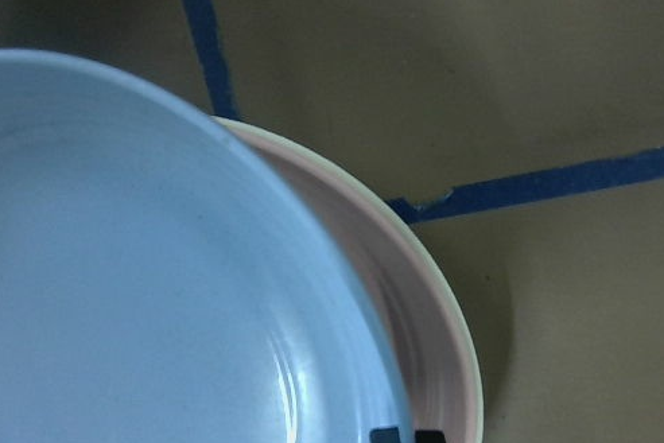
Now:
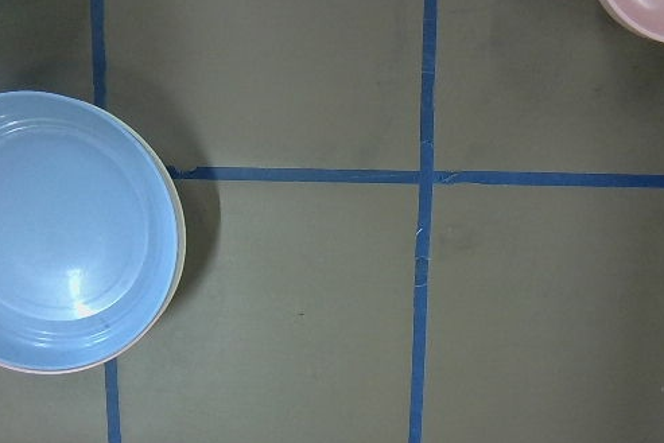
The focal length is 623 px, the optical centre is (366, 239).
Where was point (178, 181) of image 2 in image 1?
[419, 226]
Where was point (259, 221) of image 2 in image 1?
[617, 279]
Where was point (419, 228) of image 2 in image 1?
out of view
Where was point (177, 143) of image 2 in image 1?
[400, 148]
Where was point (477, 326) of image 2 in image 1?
out of view
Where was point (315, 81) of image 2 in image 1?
out of view
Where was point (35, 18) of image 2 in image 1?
out of view
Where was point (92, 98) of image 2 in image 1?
[205, 97]
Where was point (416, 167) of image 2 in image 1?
out of view
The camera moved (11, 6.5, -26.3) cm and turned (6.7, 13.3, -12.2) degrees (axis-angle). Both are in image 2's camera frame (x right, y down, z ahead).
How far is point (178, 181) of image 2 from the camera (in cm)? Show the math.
In image 1: (419, 226)
Lens distortion: small
With the camera's turn undone = (419, 226) rotated by (-6.7, -13.3, 12.2) degrees = (268, 295)
Shift in y = 295 − 181 = 114 px
Pixels from centre = 295 − 239 = 56 px
Depth = (focal length × move down − pixels from centre × move ahead) / shift = (623 × 6.5 − 56 × (-26.3)) / 114 = (4049.5 − (-1472.8)) / 114 = 5522.3 / 114 = 48.4 cm
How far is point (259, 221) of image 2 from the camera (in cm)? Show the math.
In image 1: (617, 279)
Lens distortion: small
With the camera's turn undone = (617, 279) rotated by (-6.7, -13.3, 12.2) degrees = (444, 383)
Shift in x = 444 − 259 = 185 px
Pixels from centre = 444 − 366 = 78 px
Depth = (focal length × move right − pixels from centre × move ahead) / shift = (623 × 11 − 78 × (-26.3)) / 185 = (6853 − (-2051.4)) / 185 = 8904.4 / 185 = 48.1 cm
